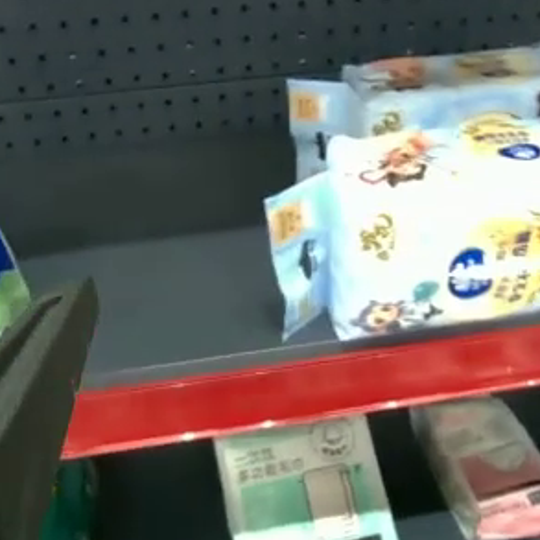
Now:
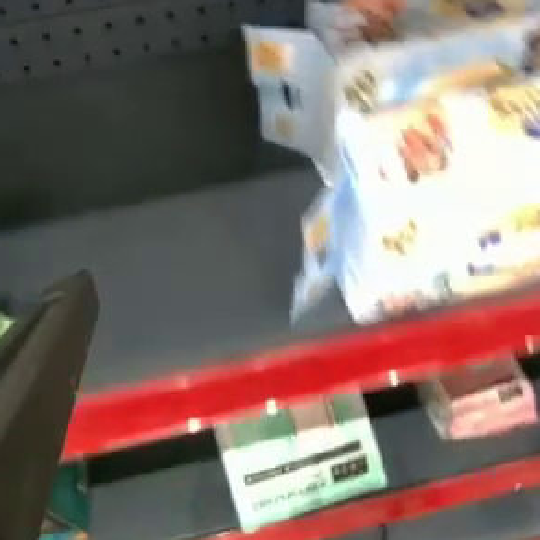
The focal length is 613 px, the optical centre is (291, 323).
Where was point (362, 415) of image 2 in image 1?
[383, 507]
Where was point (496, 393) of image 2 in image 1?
[526, 496]
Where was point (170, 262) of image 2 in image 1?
[203, 282]
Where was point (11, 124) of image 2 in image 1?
[71, 177]
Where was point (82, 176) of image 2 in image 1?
[128, 216]
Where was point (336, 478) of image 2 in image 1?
out of view
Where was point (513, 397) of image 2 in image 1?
out of view
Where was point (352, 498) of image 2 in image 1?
out of view
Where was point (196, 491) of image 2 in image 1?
out of view
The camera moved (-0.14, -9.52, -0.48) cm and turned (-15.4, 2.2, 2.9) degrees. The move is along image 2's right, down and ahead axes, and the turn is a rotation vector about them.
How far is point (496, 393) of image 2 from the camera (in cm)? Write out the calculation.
In image 1: (526, 496)
Lens distortion: small
Without the rotation = (526, 496) rotated by (15.4, -2.2, -2.9) degrees = (496, 315)
Parallax in y = 315 - 393 = -78 px
Pixels from centre = 315 - 323 = -8 px
Depth = (focal length * move down - pixels from centre * move ahead) / parallax = (613 * (-9.52) - (-8) * (-0.48)) / (-78) = (-5835.76 - 3.84) / (-78) = -5839.6 / (-78) = 74.9 cm
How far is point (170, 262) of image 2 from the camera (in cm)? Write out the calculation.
In image 1: (203, 282)
Lens distortion: small
Without the rotation = (203, 282) rotated by (15.4, -2.2, -2.9) degrees = (167, 114)
Parallax in y = 114 - 262 = -148 px
Pixels from centre = 114 - 323 = -209 px
Depth = (focal length * move down - pixels from centre * move ahead) / parallax = (613 * (-9.52) - (-209) * (-0.48)) / (-148) = (-5835.76 - 100.32) / (-148) = -5936.08 / (-148) = 40.1 cm
